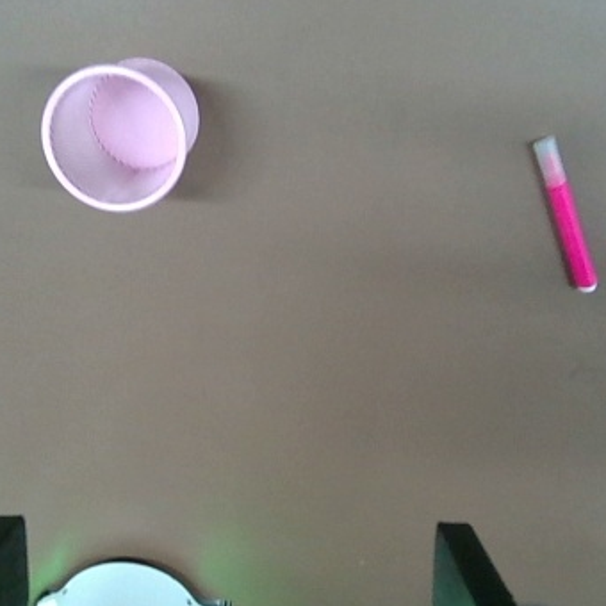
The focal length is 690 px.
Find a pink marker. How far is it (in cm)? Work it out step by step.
Position in the image: (564, 212)
Edges: (542, 137), (588, 291)
Apparent size = sqrt((588 - 542)^2 + (291 - 137)^2) = 161 px
True size: about 13.0 cm
Distance from the camera = focal length * true size / apparent size = 690 * 13.0 / 161 = 55.7 cm
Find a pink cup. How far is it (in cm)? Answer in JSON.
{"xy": [118, 136], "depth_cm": 51.3}
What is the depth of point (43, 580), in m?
0.70
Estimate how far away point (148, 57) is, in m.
0.50
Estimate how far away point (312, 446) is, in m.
0.63
